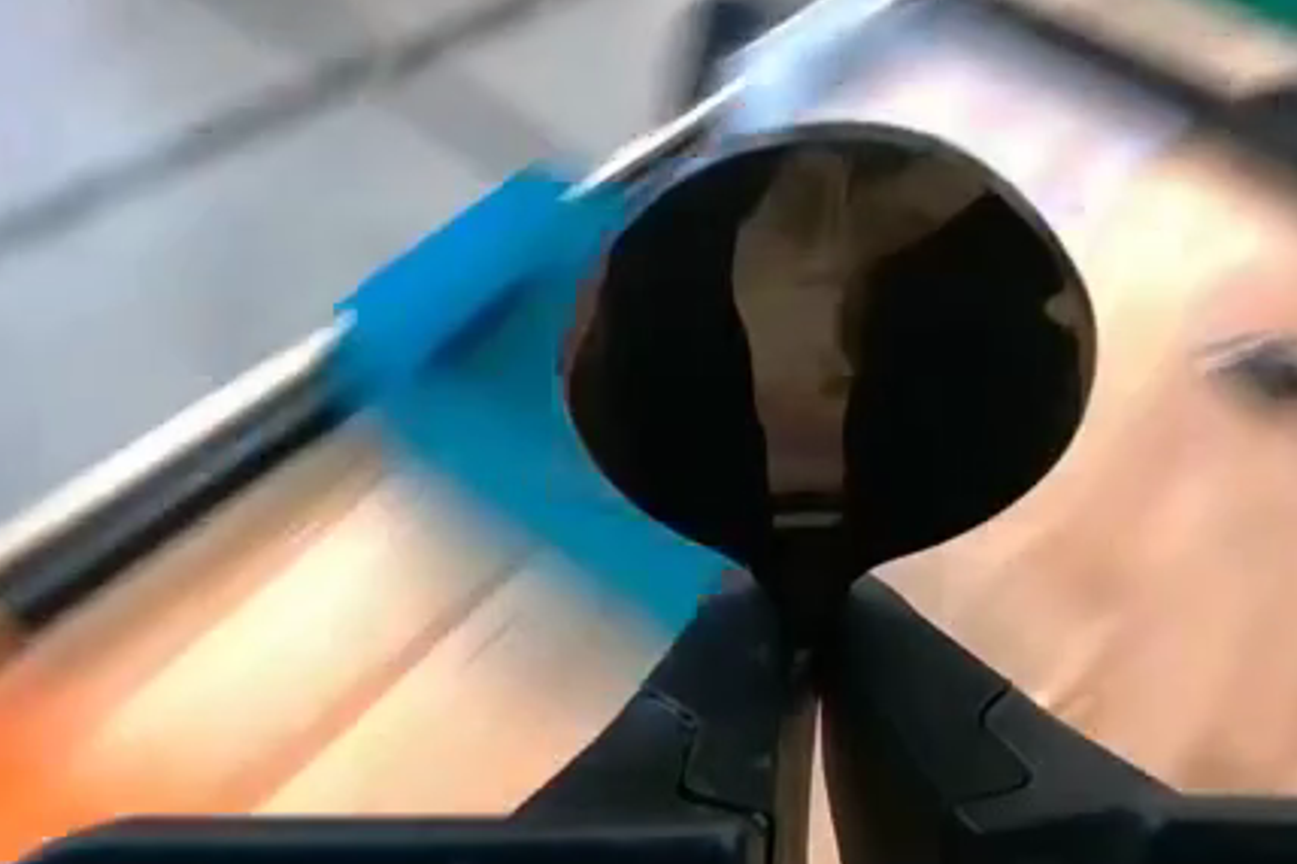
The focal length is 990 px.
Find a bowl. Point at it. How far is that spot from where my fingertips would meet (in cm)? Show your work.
Where the fingertips would meet: at (794, 616), depth ≈ 11.0 cm
Bowl: at (807, 550), depth ≈ 9.4 cm
Forward = object depth − fingertip depth = 9.4 − 11.0 = -1.6 cm
Right of the fingertips ≈ 0.0 cm
Down from the fingertips ≈ -0.9 cm
Distance = √(forward² + right² + down²) = √((-1.6)² + 0.0² + (-0.9)²) = 1.8 cm
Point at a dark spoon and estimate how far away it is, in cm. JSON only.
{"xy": [825, 347], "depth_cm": 8.5}
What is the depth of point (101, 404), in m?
1.391
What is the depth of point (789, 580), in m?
0.096
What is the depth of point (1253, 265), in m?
0.535
